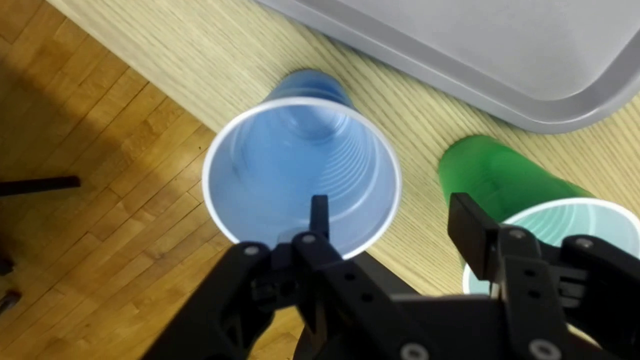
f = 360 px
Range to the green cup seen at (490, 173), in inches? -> I'd say 8.8in.
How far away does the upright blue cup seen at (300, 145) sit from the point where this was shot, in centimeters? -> Estimated at 26.6cm.
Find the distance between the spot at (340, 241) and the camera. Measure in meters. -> About 0.197m.
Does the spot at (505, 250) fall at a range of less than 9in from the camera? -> yes
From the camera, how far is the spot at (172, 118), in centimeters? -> It's 105.3cm away.
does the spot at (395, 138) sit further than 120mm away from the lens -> yes
